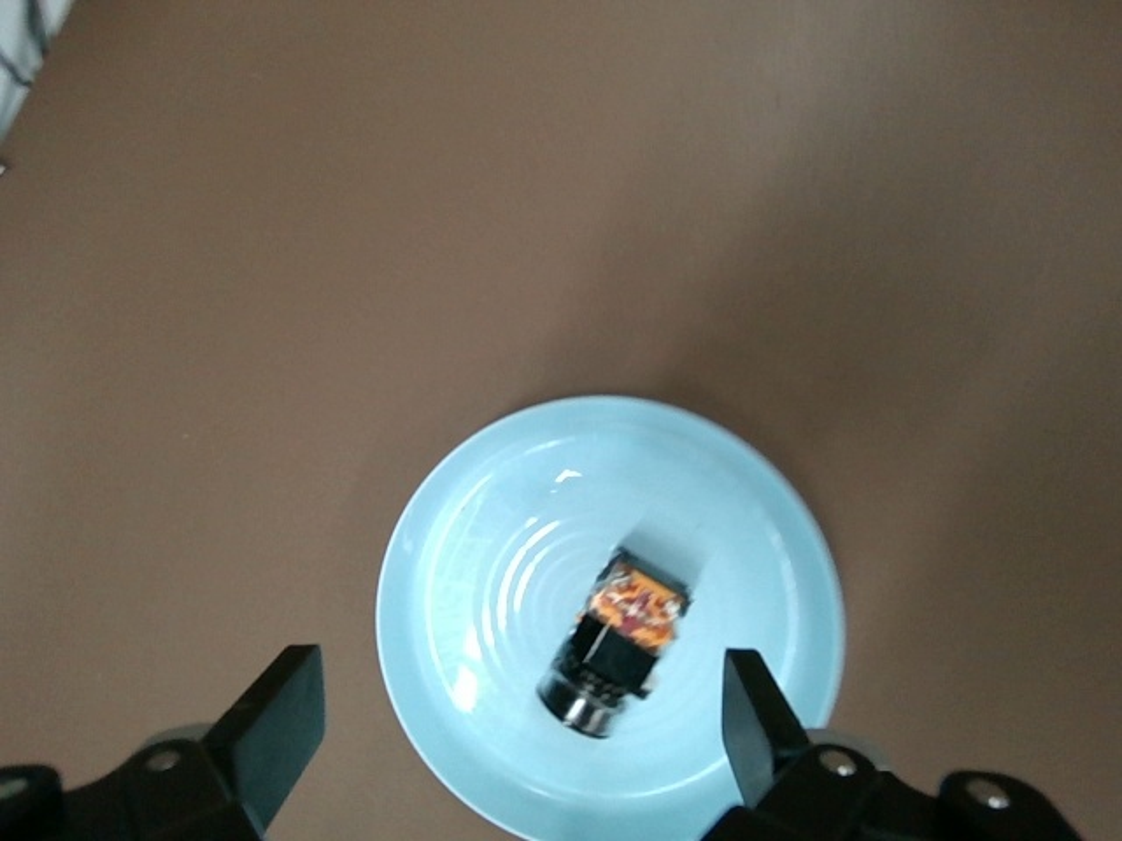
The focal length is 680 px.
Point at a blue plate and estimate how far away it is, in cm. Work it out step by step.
Pixel: (504, 538)
Endpoints: (433, 772), (772, 467)
Size in the image = sqrt((772 - 433)^2 + (772 - 467)^2) = 456 px
Real size: about 18.8 cm
Depth = focal length * real size / size in the image = 680 * 18.8 / 456 = 28.0 cm
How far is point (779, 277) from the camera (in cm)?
27.6
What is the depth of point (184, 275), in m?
0.31
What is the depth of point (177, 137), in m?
0.31
